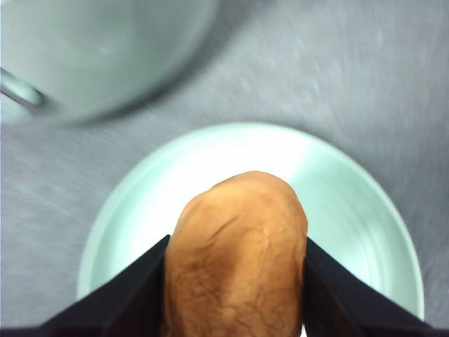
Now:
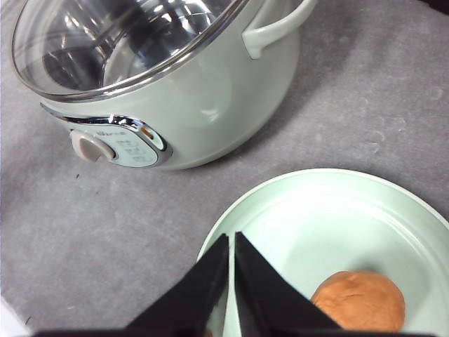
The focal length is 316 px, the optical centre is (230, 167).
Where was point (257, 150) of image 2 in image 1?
[170, 97]
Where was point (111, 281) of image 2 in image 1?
out of view
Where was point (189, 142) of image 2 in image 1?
[69, 85]
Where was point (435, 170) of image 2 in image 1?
[368, 124]
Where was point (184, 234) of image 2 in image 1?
[80, 204]
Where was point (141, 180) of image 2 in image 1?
[19, 135]
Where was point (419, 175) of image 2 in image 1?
[351, 130]
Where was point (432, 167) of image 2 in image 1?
[366, 120]
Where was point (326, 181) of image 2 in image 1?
[251, 138]
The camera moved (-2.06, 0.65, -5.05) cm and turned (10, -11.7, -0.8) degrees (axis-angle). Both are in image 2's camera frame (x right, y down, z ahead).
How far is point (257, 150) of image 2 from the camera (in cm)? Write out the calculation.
In image 1: (170, 97)
Lens distortion: small
With the camera's turn undone = (170, 97) rotated by (-10, 11.7, 0.8) degrees = (237, 154)
Disparity in x = 237 - 257 = -20 px
Pixels from centre = 237 - 230 = 7 px
Depth = (focal length * move right - pixels from centre * move ahead) / disparity = (316 * (-2.06) - 7 * (-5.05)) / (-20) = (-650.96 - (-35.35)) / (-20) = -615.61 / (-20) = 30.8 cm
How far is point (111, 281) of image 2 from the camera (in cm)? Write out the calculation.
In image 1: out of view, so can't triangulate
Depth by eye: about 30.7 cm
